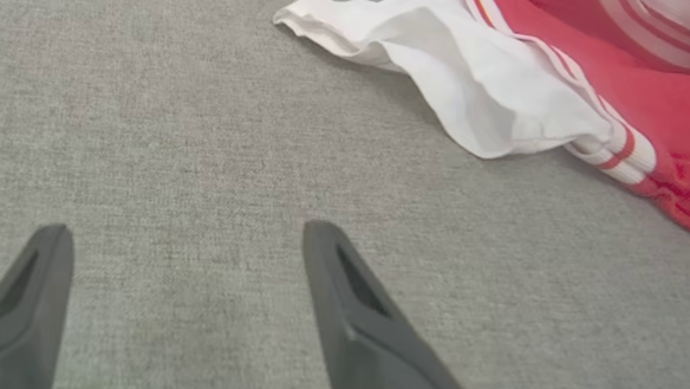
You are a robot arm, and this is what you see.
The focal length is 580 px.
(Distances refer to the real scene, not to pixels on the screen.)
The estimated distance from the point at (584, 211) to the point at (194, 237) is 14.1 centimeters.
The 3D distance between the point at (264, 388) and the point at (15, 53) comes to 14.9 centimeters.
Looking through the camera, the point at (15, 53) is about 19.2 centimeters away.
